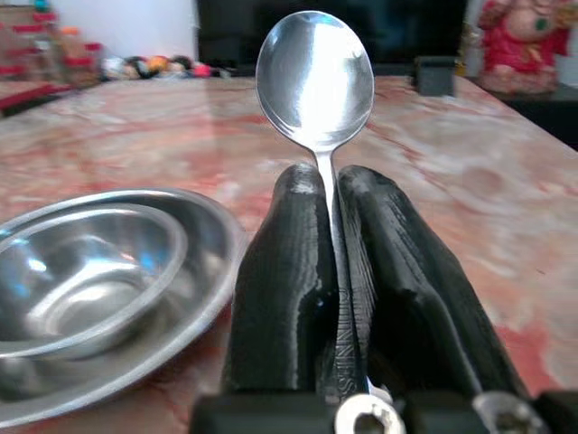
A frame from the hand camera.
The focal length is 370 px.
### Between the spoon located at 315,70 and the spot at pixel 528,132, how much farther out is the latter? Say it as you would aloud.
Thirty-nine centimetres

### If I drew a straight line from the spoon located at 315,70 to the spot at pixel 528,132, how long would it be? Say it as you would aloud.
Fifty-one centimetres

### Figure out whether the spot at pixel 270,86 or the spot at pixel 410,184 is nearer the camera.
The spot at pixel 270,86

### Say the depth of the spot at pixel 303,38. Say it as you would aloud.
Twelve centimetres

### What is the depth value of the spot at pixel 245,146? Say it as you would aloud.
Fifty centimetres

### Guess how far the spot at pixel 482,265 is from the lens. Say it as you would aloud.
Twenty-five centimetres

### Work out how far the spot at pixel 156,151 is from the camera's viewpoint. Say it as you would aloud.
Forty-nine centimetres

